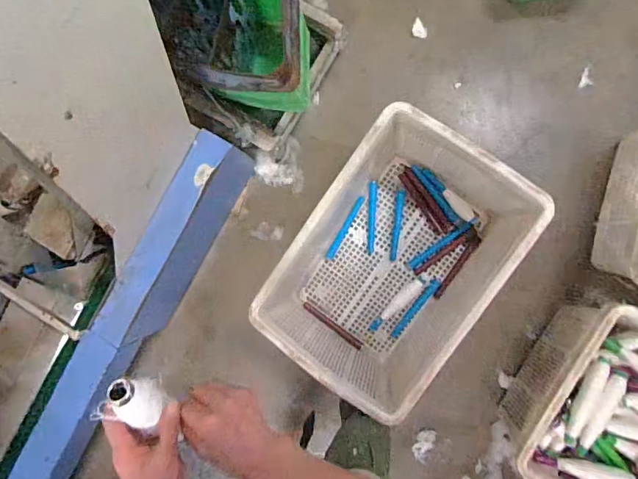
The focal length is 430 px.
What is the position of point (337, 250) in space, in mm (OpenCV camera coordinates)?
(51, 30, 1209)

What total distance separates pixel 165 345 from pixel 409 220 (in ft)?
2.561

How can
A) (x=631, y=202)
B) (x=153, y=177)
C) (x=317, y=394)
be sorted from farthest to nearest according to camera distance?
(x=317, y=394) → (x=631, y=202) → (x=153, y=177)

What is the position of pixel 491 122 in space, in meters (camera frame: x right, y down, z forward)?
(0.481, -0.327, 1.194)

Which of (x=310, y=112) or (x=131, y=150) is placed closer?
(x=131, y=150)

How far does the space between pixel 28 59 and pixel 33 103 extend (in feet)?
0.214

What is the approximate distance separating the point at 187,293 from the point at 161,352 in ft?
0.585

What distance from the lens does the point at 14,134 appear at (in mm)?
596

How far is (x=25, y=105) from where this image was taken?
1.927 feet

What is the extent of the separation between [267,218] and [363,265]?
31.4 cm

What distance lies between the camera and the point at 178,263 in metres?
1.115

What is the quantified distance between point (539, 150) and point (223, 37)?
875mm

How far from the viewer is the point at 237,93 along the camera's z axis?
3.631 feet

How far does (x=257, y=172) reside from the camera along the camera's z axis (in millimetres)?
1242

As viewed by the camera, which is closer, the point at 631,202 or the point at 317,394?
the point at 631,202

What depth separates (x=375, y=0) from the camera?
121.9cm

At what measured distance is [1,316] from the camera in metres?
1.084

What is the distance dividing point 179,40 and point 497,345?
114.3 centimetres

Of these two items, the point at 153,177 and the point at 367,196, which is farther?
the point at 367,196

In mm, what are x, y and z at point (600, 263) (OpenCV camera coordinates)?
(703, 60, 1068)

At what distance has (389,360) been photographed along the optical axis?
1102 mm

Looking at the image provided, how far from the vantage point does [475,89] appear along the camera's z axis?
118.0 centimetres

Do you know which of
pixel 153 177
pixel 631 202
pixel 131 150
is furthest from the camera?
pixel 631 202
